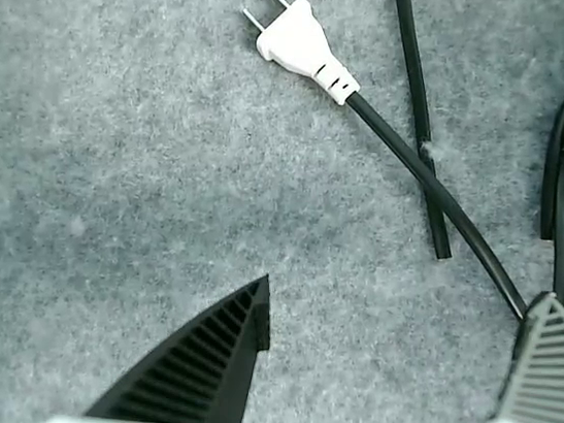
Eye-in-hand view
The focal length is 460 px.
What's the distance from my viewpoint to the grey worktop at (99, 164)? 18 cm
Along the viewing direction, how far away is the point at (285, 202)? 18 cm
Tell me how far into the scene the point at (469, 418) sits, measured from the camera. 17 cm
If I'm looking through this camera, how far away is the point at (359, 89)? 18 cm
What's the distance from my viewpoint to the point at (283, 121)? 18 cm
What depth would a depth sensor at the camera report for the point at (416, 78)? 17 cm
